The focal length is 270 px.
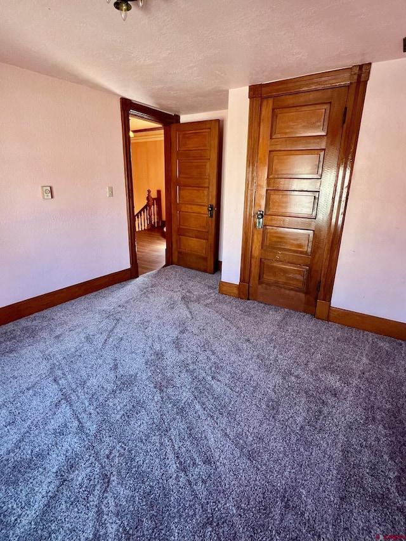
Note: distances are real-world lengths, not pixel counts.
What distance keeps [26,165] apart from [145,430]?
2.54 meters

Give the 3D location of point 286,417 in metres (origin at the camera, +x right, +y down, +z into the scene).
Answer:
(0.50, 0.88, 1.64)

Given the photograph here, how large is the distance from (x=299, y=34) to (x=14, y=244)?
2867mm

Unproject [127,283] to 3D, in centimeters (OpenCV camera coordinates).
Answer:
(-103, 18, 369)

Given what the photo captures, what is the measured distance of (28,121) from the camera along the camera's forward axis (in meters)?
2.50

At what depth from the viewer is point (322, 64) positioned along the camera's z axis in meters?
2.21

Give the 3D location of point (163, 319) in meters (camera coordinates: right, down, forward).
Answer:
(-0.40, 0.50, 2.77)

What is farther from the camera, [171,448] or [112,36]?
[112,36]

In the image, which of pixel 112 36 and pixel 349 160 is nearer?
pixel 112 36

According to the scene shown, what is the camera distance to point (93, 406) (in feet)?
5.55

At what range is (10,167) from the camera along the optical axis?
2453 millimetres

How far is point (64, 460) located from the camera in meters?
1.36

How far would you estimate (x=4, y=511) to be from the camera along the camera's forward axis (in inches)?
45.3

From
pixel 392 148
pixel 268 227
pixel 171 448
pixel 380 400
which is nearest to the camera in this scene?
pixel 171 448

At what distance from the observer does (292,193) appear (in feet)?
8.93

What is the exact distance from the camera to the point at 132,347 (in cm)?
229

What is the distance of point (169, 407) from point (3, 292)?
6.61 ft

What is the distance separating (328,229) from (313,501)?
2.12m

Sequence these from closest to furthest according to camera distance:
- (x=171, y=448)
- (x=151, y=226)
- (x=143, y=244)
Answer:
(x=171, y=448) → (x=143, y=244) → (x=151, y=226)

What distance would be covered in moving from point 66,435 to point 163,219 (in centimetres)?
689

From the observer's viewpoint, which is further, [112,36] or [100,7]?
[112,36]

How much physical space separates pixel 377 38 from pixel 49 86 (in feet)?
9.01

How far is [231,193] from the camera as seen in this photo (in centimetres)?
310
